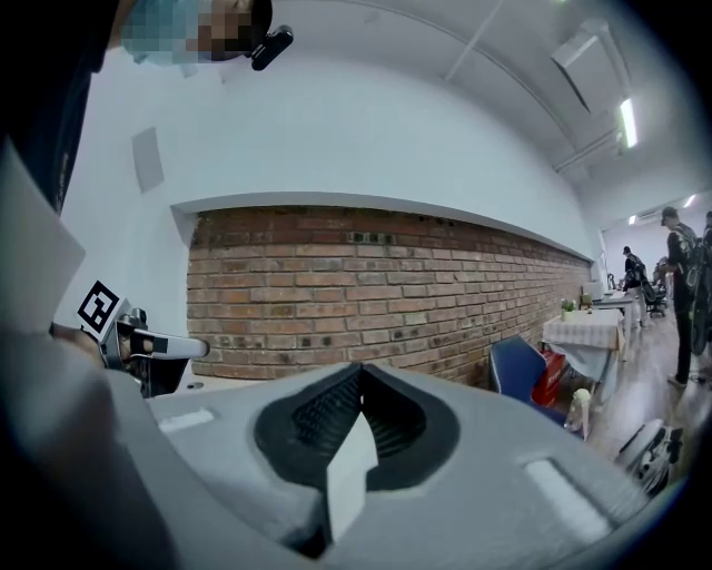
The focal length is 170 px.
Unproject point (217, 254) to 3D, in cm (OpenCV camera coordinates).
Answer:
(-58.0, -10.9, 57.2)

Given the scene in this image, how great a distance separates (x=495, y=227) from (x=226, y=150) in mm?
1418

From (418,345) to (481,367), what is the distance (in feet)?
1.547

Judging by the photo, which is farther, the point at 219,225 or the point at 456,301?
the point at 456,301

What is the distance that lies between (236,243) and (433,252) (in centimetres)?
88.2

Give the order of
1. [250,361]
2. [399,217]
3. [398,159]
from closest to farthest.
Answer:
[250,361] < [398,159] < [399,217]

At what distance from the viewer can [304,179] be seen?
1.717 ft

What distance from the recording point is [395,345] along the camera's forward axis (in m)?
0.678

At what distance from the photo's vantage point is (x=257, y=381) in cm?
54.0

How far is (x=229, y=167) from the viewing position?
0.463 meters

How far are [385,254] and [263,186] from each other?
1.777ft

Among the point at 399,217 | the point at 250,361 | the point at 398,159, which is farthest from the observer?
the point at 399,217

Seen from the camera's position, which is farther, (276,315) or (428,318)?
(428,318)

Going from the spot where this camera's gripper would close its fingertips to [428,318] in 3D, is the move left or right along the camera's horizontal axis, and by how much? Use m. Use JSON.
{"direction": "right", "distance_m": 0.327}

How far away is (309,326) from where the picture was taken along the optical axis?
0.617 m

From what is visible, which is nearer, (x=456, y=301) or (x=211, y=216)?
(x=211, y=216)

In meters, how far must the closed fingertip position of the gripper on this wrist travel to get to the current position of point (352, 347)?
0.574

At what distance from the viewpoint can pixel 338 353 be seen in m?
0.626

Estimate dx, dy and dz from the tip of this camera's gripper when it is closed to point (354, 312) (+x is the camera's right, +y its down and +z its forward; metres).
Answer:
(-0.010, 0.071, 0.554)

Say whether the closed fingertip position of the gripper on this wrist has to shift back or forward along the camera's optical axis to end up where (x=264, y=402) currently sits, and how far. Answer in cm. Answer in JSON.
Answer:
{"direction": "back", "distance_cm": 5.4}

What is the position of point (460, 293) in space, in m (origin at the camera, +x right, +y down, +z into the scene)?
(0.516, 0.063, 0.783)

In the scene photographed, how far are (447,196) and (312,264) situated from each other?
2.155ft

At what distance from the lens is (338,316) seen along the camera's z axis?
2.115 ft

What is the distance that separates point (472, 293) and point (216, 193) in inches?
48.07

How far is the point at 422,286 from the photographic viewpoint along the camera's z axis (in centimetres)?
73.8

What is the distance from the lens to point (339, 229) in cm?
69.0

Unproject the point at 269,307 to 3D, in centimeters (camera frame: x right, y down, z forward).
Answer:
(-33.7, 10.2, 59.4)
